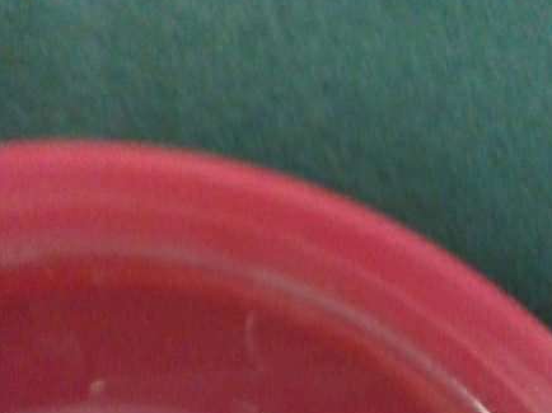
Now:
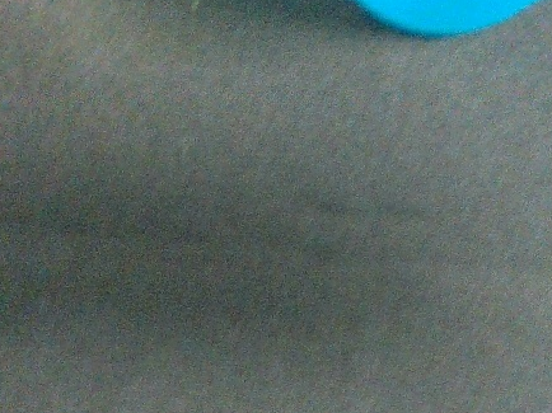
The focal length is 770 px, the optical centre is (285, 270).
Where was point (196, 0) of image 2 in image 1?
out of view
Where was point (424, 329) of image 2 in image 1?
out of view
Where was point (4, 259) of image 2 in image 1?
out of view
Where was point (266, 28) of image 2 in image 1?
out of view
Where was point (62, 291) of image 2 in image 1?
out of view
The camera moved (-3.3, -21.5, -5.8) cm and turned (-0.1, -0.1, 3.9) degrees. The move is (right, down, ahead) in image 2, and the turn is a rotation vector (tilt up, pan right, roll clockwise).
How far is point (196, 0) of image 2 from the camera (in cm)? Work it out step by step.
In image 1: out of view, so can't triangulate
Estimated depth ≈ 18.3 cm
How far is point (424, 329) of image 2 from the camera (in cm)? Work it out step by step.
In image 1: out of view, so can't triangulate
Estimated depth ≈ 18.0 cm
